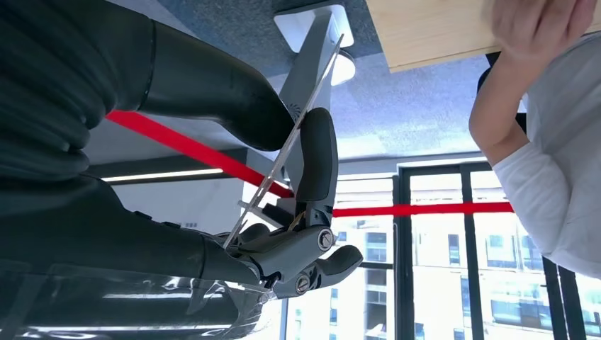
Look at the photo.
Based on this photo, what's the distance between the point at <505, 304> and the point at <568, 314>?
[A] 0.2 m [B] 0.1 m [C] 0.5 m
[C] 0.5 m
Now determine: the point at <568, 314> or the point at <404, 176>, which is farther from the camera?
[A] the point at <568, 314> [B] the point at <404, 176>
[B] the point at <404, 176>
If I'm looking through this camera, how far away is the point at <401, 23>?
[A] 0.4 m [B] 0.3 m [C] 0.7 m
[A] 0.4 m
